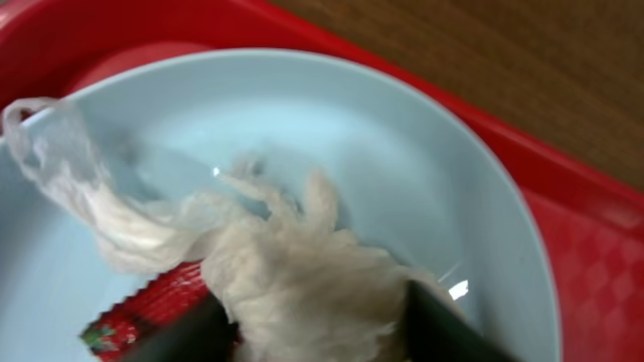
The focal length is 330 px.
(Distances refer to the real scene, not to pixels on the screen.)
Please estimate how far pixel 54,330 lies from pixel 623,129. Roughly 24.2 centimeters
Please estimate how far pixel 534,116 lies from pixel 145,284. Roughly 16.3 centimeters
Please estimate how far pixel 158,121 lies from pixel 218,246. Roughly 3.8 centimeters
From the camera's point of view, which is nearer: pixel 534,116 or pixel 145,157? Pixel 145,157
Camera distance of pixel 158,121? Roughly 8.9 centimeters
